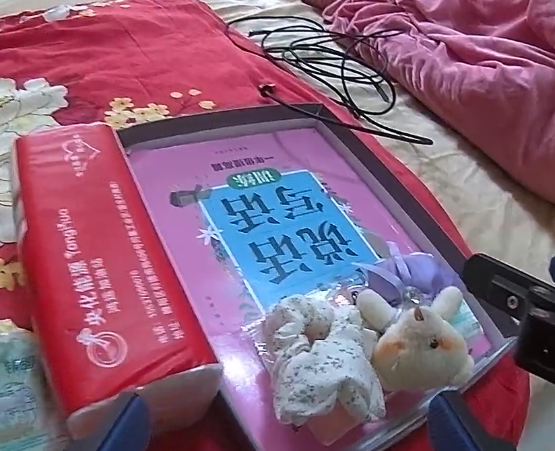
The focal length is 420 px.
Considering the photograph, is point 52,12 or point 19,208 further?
point 52,12

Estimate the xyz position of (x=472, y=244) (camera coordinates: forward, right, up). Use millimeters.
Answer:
(391, 199, -14)

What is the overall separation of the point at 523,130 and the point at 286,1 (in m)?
0.592

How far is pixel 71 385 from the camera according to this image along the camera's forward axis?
0.450 ft

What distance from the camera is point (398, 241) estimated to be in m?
0.355

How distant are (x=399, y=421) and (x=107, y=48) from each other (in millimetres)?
548

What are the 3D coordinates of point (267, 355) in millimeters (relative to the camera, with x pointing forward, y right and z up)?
(247, -7, -80)

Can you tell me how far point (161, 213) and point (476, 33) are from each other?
1.918 feet

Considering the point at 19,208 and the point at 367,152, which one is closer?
the point at 19,208

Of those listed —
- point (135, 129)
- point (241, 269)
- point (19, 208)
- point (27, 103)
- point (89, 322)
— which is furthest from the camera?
point (27, 103)

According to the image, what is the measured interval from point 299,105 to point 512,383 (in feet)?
1.090

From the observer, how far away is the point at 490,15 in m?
0.553

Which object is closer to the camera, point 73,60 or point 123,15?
point 73,60

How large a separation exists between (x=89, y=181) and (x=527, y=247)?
0.447 meters

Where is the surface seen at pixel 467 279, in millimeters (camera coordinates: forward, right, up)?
(173, 86, -23)

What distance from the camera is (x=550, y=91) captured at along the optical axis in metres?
0.426

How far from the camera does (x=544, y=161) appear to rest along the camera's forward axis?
44.5cm

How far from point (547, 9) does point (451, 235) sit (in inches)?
14.30

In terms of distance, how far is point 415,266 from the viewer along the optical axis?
0.260m

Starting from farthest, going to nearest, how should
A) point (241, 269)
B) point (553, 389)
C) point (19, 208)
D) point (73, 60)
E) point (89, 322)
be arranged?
point (553, 389) > point (73, 60) > point (241, 269) > point (19, 208) > point (89, 322)

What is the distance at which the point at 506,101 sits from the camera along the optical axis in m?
0.462

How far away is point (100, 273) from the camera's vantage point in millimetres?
174

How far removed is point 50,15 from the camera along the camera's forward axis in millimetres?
522
